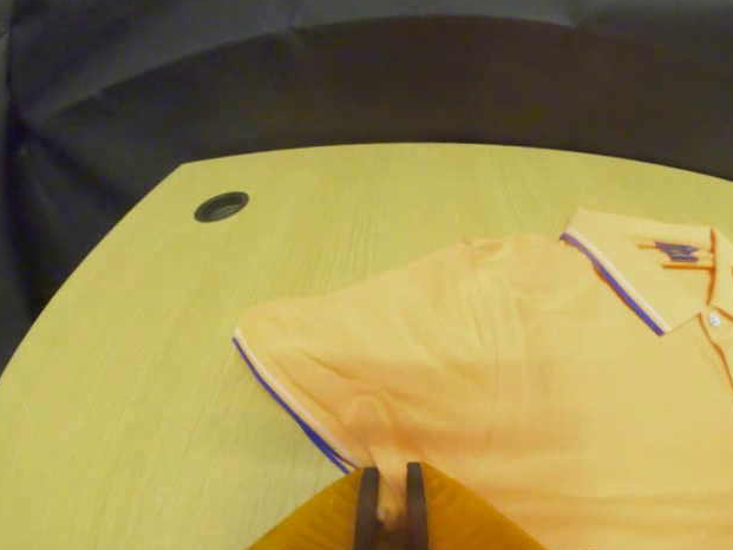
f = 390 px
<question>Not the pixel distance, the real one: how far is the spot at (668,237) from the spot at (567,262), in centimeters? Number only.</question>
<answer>12.3</answer>
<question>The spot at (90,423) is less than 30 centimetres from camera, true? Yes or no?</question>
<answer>Yes</answer>
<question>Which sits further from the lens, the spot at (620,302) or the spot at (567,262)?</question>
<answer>spot at (567,262)</answer>
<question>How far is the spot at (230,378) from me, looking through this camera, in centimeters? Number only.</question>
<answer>19.3</answer>
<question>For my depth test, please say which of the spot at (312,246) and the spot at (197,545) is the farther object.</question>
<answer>spot at (312,246)</answer>
